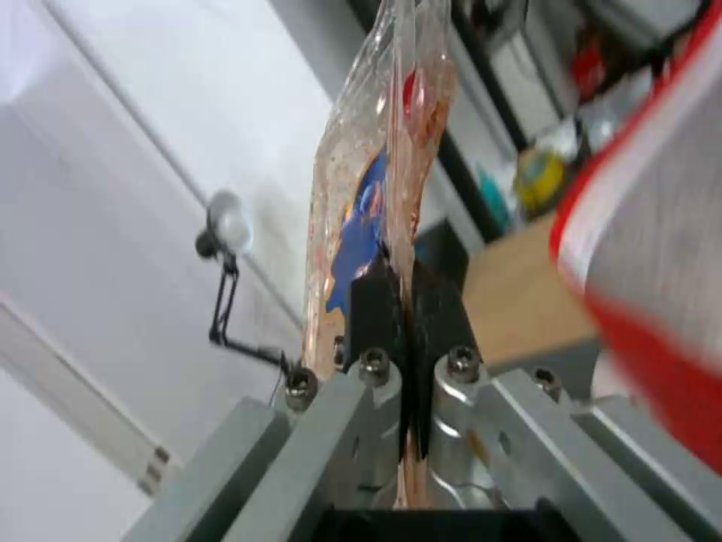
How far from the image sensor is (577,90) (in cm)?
262.1

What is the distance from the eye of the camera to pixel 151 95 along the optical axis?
0.985 metres

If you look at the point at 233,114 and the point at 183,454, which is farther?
the point at 183,454

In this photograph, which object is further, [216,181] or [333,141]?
[216,181]

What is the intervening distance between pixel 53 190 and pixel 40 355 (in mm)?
370

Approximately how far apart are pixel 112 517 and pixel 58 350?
407 millimetres

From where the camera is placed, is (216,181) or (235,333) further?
(235,333)

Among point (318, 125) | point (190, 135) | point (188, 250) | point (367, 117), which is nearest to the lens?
point (367, 117)

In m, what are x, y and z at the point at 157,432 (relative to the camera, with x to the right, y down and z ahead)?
(-0.673, 0.400, 1.201)

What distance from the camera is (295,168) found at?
92.7 centimetres

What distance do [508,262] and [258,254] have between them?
0.763 m

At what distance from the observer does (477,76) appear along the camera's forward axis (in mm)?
1319

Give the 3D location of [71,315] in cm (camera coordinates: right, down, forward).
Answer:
(-87.2, 10.0, 109.1)

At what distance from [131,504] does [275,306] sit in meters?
0.625

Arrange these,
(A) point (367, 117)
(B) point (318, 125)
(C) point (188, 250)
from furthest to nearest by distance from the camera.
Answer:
1. (C) point (188, 250)
2. (B) point (318, 125)
3. (A) point (367, 117)

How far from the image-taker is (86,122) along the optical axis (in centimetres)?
109.6

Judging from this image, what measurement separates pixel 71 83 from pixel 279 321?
0.797m

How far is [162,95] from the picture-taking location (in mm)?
971

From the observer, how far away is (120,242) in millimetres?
1185

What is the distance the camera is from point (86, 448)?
1069 millimetres

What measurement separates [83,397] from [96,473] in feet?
0.562

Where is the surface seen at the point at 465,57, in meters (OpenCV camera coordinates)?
(0.368, -0.564, 1.286)

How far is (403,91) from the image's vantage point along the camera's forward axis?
13.7cm
